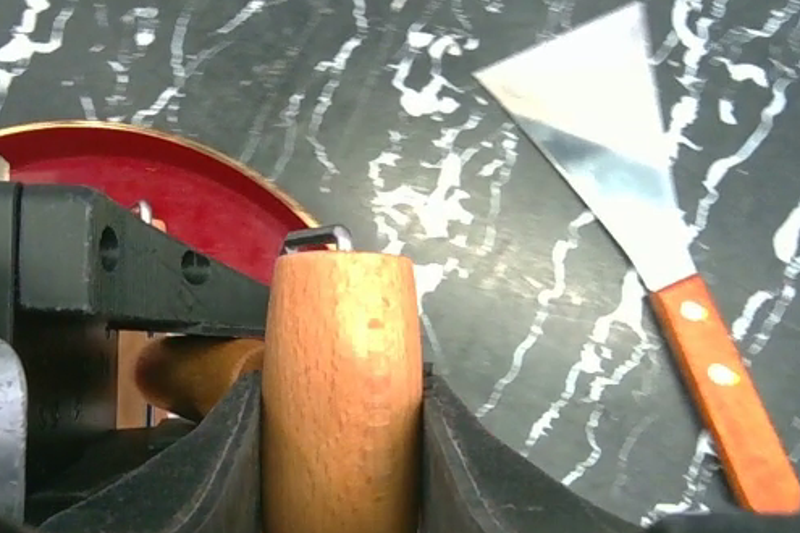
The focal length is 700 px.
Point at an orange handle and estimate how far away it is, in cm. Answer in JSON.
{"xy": [758, 469], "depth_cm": 30.7}
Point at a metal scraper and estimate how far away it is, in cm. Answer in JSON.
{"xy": [572, 89], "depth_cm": 32.5}
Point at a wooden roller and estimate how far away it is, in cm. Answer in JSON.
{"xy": [345, 352], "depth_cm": 12.1}
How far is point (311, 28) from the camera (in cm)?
33.1
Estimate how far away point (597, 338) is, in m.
0.33
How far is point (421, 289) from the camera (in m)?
0.33
